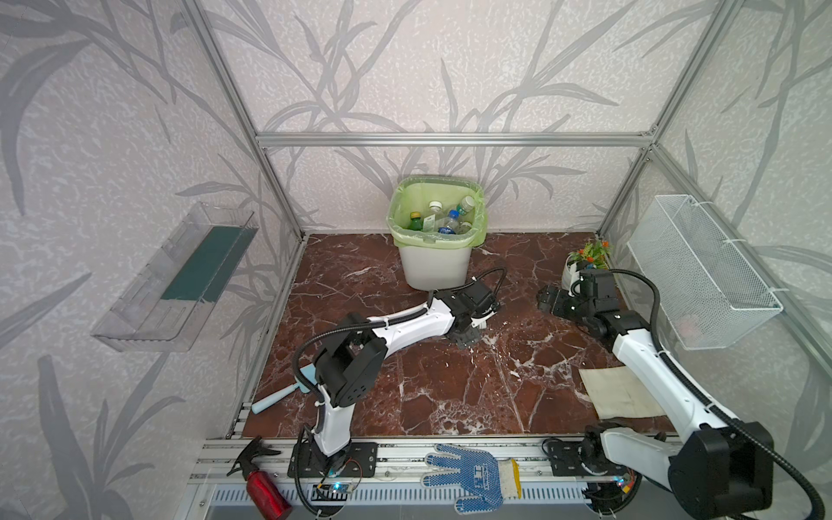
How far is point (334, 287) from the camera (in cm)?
108.0
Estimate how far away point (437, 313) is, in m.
0.61
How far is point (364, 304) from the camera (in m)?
1.04
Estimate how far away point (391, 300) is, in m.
1.06
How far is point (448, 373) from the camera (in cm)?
89.3
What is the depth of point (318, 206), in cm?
119.6
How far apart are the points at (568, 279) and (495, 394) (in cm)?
41.0
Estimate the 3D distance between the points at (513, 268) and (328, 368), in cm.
78.3
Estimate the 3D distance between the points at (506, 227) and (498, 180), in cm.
22.7
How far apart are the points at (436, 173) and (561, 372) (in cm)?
72.9
